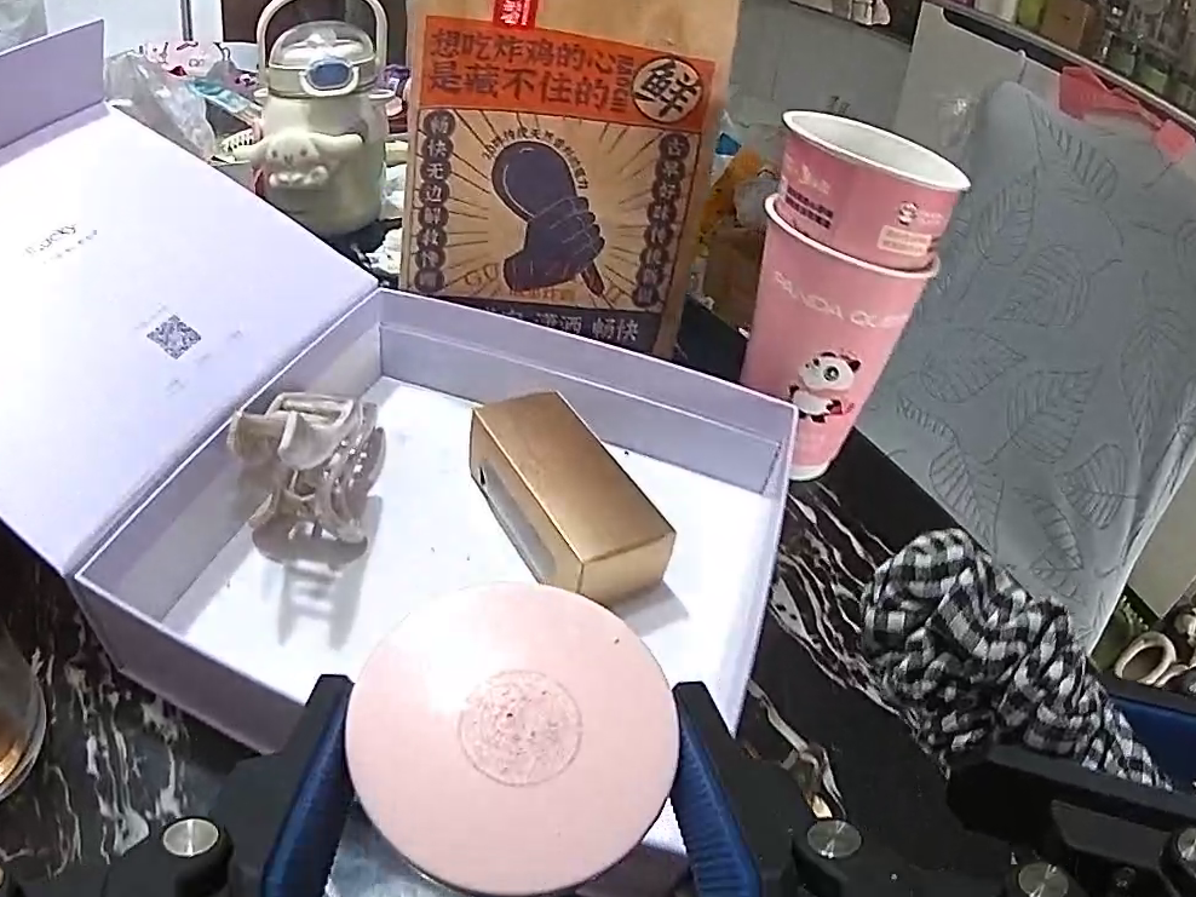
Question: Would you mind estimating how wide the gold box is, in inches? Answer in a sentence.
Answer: The width across the gold box works out to 2.2 inches.

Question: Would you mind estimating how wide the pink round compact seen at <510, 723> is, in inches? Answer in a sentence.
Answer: The width across the pink round compact seen at <510, 723> works out to 1.9 inches.

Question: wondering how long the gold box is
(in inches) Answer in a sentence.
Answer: At full length, the gold box measures close to 4.2 inches.

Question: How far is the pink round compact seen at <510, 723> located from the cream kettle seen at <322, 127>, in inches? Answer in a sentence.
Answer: The distance separating the pink round compact seen at <510, 723> and the cream kettle seen at <322, 127> is roughly 18.8 inches.

